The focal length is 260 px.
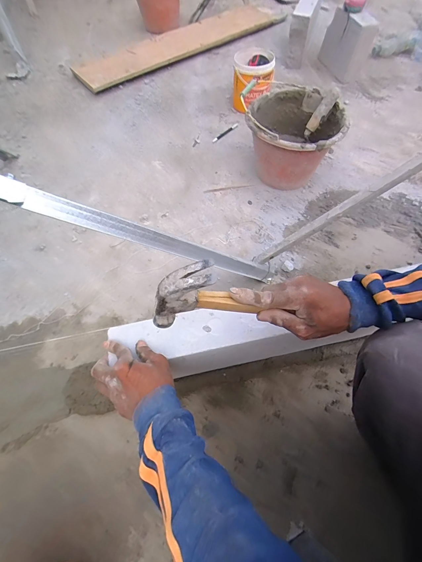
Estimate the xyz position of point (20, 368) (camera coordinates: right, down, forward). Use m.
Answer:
(-0.459, 0.212, 0.635)

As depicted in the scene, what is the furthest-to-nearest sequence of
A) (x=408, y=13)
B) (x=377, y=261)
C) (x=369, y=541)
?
(x=408, y=13) > (x=377, y=261) > (x=369, y=541)

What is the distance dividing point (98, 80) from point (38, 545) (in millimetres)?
1580

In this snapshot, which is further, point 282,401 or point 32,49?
point 32,49

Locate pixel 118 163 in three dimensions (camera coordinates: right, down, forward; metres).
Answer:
(-0.347, -0.442, 0.991)

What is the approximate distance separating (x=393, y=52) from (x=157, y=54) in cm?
123.3

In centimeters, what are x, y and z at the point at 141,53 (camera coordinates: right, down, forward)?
(-34.8, -114.1, 131.8)

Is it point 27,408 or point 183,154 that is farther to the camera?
point 183,154

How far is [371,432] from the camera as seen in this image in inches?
12.86

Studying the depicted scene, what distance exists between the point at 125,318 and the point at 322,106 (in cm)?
82.6

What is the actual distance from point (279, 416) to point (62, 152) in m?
1.172

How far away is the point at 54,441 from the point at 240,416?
0.405m

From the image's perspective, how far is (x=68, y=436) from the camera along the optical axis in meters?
0.570

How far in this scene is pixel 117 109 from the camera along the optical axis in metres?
1.161

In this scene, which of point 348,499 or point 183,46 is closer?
point 348,499

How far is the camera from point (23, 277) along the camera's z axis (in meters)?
0.758

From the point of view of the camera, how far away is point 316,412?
22.73 inches

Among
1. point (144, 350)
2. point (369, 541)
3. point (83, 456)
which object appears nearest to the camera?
point (144, 350)

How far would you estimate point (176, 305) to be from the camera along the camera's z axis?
0.297 meters

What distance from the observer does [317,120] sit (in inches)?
31.62

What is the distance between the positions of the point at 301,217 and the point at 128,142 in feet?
2.444

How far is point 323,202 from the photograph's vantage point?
873 mm

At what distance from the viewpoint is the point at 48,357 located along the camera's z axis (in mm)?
651
